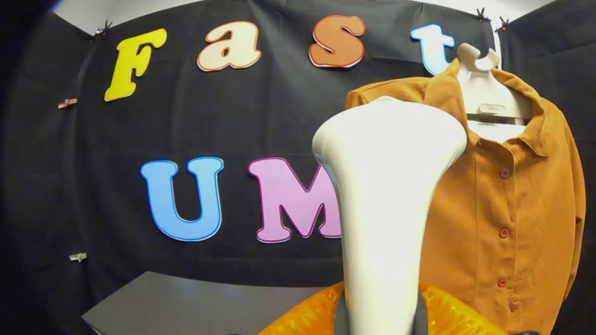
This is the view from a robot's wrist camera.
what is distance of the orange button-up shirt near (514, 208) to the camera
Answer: about 0.274 metres
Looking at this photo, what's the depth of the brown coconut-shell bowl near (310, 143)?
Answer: This photo doesn't show any brown coconut-shell bowl.
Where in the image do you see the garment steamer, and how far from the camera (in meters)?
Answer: (383, 208), 0.108 metres
